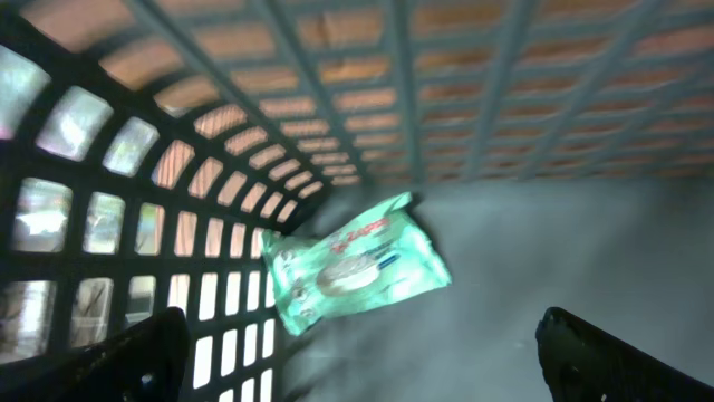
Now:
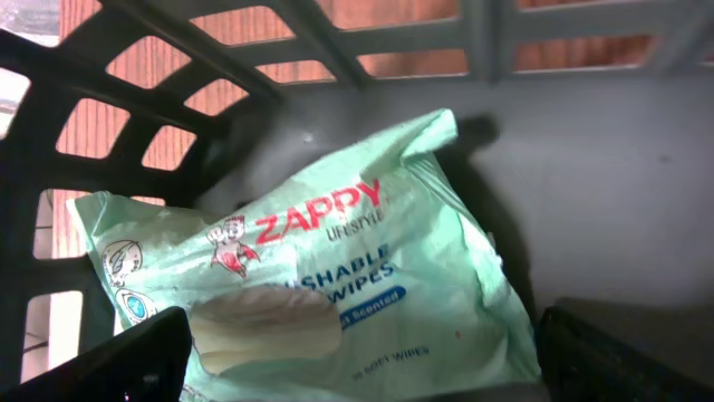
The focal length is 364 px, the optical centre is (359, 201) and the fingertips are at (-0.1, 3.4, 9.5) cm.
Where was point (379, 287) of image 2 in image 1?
[390, 254]
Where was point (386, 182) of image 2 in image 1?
[390, 218]
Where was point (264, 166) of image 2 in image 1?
[323, 217]
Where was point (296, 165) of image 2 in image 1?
[340, 215]
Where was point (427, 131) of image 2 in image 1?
[400, 200]
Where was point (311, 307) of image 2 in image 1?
[367, 263]
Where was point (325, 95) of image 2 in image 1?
[351, 186]
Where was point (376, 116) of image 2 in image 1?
[375, 194]
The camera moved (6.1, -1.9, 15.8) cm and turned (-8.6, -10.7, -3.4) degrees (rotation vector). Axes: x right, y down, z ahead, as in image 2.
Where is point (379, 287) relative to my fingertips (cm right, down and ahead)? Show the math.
Match in image 1: (390, 254)
Lens distortion: small
With the camera's turn undone = (390, 254) rotated by (8.6, 10.7, 3.4) degrees = (458, 204)
Parallax in y = 204 − 287 = -83 px
Pixels from centre = 204 − 201 = 3 px
Depth = (focal length × move down − pixels from centre × move ahead) / parallax = (364 × (-1.9) − 3 × 15.8) / (-83) = (-691.6 − 47.4) / (-83) = -739 / (-83) = 8.9 cm
Right of the camera = (x − centre x) × depth / focal length = (379 − 359) × 8.9 / 364 = 0.5 cm
Down from the camera = (y − centre y) × depth / focal length = (287 − 201) × 8.9 / 364 = 2.1 cm
From the fingertips = (right, down, depth) − fingertips = (0.5, 2.1, 8.9) − (-0.1, 3.4, 9.5) = (0.6, -1.3, -0.6) cm
Between the fingers? maybe
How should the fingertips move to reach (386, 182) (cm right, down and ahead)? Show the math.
Match in image 1: (390, 218)
Lens distortion: small
With the camera's turn undone = (390, 218) rotated by (8.6, 10.7, 3.4) degrees = (461, 167)
Parallax in x = 461 − 386 = 75 px
Pixels from centre = 461 − 359 = 102 px
Depth = (focal length × move right − pixels from centre × move ahead) / parallax = (364 × 6.1 − 102 × 15.8) / 75 = (2220.4 − 1611.6) / 75 = 608.8 / 75 = 8.1 cm
Right of the camera = (x − centre x) × depth / focal length = (386 − 359) × 8.1 / 364 = 0.6 cm
Down from the camera = (y − centre y) × depth / focal length = (182 − 201) × 8.1 / 364 = -0.4 cm
From the fingertips = (right, down, depth) − fingertips = (0.6, -0.4, 8.1) − (-0.1, 3.4, 9.5) = (0.7, -3.8, -1.4) cm
Between the fingers? no
